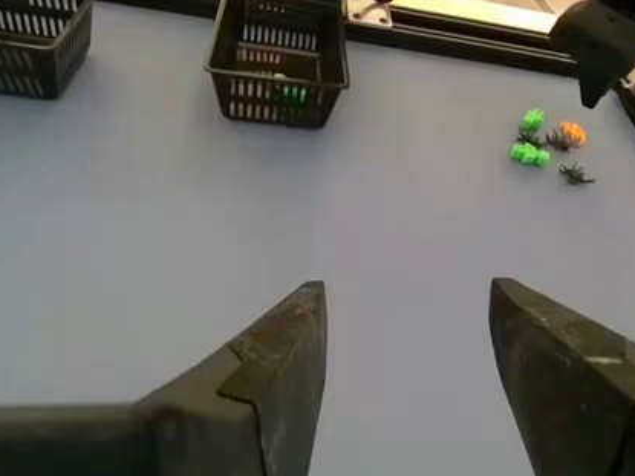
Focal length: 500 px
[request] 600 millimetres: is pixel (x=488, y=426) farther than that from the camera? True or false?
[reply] False.
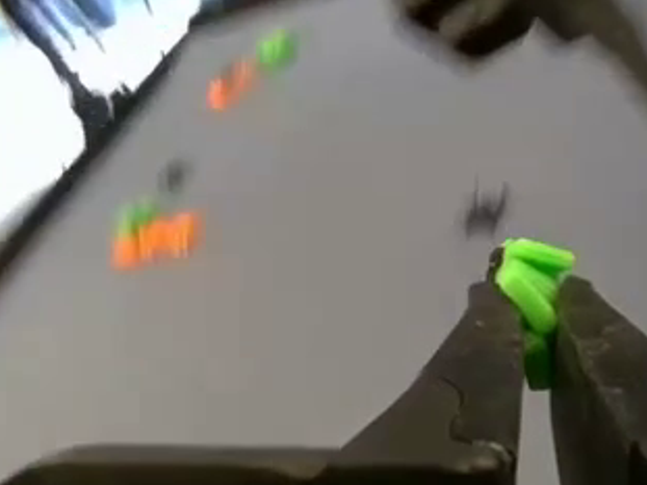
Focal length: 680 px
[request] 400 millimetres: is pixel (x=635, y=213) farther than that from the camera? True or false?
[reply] False.
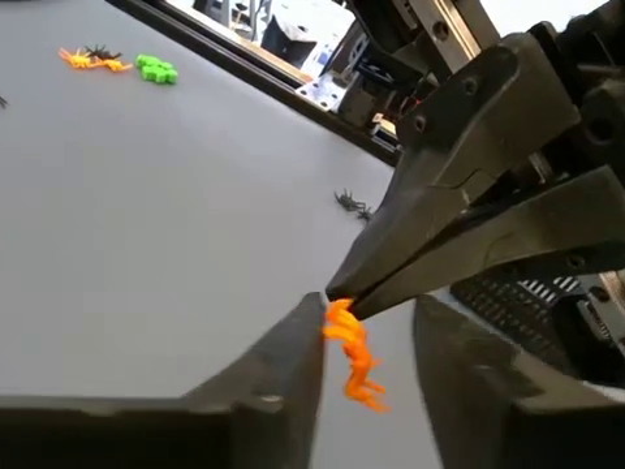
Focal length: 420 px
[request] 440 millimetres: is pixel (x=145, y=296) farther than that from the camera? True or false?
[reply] False.
